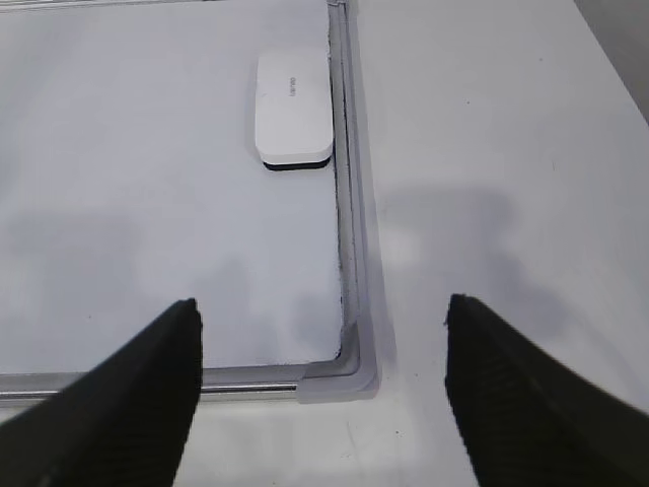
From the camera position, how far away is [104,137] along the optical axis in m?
0.42

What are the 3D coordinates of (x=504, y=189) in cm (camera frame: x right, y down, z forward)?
(13.6, -2.8, 38.3)

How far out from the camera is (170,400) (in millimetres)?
99

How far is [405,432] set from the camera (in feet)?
0.94

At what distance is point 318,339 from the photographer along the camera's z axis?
0.31 m

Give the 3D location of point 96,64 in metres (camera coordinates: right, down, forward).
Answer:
(-0.221, -0.154, 0.482)

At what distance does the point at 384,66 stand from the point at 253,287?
0.26 m

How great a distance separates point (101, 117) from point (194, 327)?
385mm

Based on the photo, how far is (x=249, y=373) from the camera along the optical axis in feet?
0.97

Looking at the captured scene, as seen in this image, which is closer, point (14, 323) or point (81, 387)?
point (81, 387)

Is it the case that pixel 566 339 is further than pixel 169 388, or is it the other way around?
pixel 566 339

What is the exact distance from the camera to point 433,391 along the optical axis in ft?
0.98

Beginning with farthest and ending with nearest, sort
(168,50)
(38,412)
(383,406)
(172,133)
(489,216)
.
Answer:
(168,50) > (172,133) > (489,216) > (383,406) > (38,412)

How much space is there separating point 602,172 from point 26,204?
44.4cm

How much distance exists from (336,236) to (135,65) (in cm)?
27.8

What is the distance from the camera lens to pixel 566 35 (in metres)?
0.49

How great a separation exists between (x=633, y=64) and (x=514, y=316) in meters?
0.34

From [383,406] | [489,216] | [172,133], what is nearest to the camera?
[383,406]

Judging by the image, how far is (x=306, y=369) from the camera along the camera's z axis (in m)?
0.29

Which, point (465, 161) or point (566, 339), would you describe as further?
point (465, 161)

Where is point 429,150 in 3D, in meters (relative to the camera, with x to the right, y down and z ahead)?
(0.084, -0.061, 0.409)

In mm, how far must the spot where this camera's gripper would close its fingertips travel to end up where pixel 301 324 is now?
202

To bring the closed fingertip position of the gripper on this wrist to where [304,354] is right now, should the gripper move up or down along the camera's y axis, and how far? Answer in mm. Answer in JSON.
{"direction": "down", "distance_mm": 54}

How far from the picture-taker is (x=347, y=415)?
0.957 ft

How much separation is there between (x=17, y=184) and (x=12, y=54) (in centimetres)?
18.2

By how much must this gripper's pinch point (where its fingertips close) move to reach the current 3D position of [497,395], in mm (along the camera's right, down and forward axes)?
(33, 6, -29)

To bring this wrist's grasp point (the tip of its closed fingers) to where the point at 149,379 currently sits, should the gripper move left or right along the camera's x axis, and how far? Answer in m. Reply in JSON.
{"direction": "left", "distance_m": 0.030}
